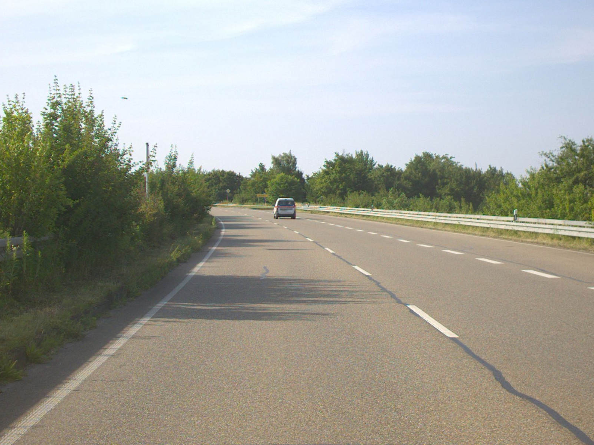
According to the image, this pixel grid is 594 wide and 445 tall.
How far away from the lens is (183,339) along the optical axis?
13977mm

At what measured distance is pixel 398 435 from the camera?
27.3 ft

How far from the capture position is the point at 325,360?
476 inches

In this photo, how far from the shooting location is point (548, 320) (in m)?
16.0

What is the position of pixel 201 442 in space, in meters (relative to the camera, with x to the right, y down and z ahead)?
(-0.60, 1.38, 8.00)

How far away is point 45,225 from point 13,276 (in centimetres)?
319

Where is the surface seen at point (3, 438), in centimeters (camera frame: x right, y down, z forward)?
(-190, 139, 826)

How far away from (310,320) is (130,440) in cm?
825

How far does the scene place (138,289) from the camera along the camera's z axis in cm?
2020

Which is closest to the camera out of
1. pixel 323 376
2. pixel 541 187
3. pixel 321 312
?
pixel 323 376

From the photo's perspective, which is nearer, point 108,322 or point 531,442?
point 531,442

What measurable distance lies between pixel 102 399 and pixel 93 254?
11099 mm

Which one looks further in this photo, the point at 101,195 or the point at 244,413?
the point at 101,195

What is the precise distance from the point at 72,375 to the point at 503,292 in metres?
11.2

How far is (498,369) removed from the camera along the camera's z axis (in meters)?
11.6

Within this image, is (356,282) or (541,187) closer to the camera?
(356,282)

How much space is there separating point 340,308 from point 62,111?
238 inches

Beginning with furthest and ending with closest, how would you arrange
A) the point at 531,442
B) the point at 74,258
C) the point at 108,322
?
1. the point at 74,258
2. the point at 108,322
3. the point at 531,442

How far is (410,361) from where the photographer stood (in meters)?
12.0

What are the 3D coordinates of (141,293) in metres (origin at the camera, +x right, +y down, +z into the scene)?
(-2.48, 1.13, 20.29)

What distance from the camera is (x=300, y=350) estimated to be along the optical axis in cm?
1289

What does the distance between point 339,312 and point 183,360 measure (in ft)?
16.9

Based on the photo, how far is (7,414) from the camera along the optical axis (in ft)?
29.9
